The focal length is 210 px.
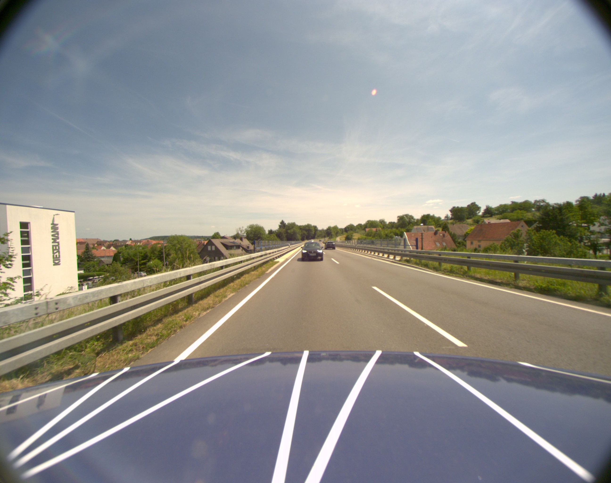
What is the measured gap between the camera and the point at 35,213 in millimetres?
33010

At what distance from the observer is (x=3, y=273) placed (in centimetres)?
437

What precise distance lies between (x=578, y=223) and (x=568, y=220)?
617 inches

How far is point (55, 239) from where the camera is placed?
35554mm

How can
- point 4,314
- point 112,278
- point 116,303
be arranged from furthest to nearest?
point 112,278 → point 4,314 → point 116,303

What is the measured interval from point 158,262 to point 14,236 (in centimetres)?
4353

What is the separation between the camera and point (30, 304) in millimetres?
4626

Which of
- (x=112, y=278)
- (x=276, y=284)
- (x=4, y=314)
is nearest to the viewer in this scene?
(x=4, y=314)

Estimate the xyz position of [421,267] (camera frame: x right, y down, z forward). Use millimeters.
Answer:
(6382, 1289, 11954)

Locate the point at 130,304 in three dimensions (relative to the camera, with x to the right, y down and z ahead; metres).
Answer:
(-3.11, 1.06, 3.78)

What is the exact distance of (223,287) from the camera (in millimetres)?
7109

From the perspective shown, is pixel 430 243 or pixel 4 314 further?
pixel 430 243

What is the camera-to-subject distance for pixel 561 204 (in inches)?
2595

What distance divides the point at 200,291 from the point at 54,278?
49163mm

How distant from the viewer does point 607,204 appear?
60961mm

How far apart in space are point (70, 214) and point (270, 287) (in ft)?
166

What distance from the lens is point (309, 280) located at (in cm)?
932

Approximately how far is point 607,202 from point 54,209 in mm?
129238

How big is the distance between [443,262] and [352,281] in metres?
5.01

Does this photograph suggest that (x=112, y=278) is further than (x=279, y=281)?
Yes

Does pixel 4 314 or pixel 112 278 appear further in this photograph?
pixel 112 278

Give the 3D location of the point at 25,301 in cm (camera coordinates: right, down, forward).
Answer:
(-610, 124, 465)

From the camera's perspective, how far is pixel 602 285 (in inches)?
192
